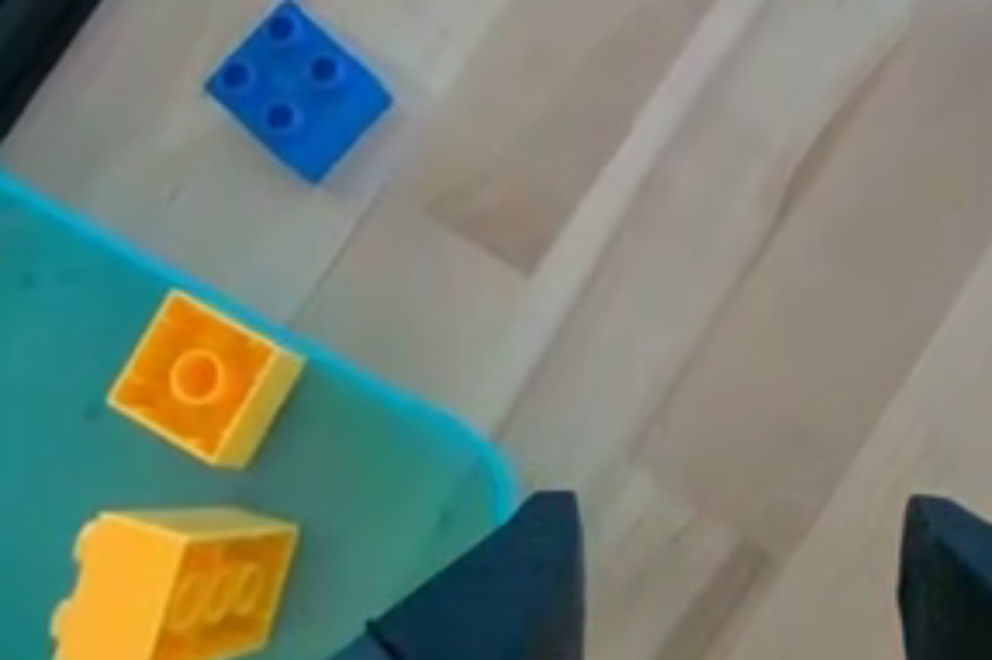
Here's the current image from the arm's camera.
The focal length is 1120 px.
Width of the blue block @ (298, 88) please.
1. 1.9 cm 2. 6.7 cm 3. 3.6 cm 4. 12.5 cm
3
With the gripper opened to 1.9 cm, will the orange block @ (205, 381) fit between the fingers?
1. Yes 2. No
2
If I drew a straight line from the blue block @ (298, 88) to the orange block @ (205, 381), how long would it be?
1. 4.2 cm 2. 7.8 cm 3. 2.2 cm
2
